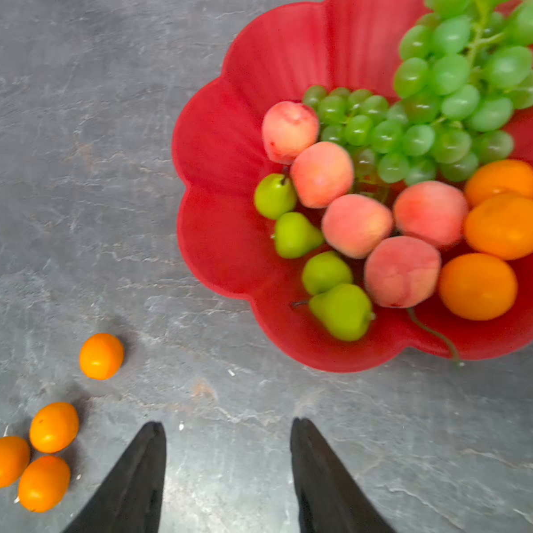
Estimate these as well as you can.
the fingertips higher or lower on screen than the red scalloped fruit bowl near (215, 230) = lower
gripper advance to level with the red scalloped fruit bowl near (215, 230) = 5.5in
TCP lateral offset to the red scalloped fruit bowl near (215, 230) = 0.4in left
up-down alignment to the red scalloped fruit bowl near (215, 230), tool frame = 0.5in up
